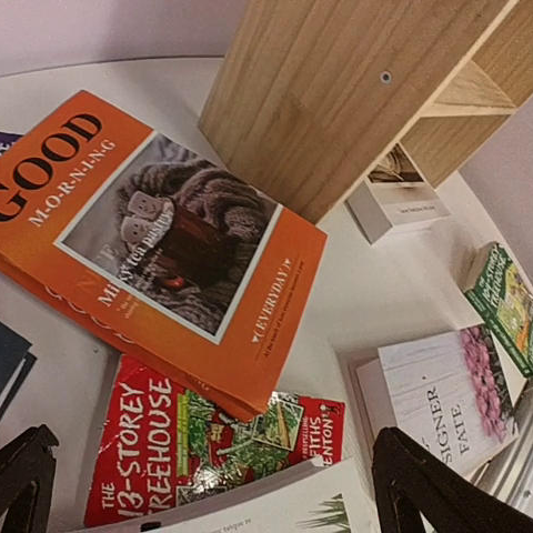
**Question:** Which way, left or right, is the wrong direction to pan the camera to centre the white book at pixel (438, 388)?
**Answer:** Left

**Question:** If only the gripper can be moved, which way, right or left, should it go in the camera image to line up with the white book?
**Answer:** Right

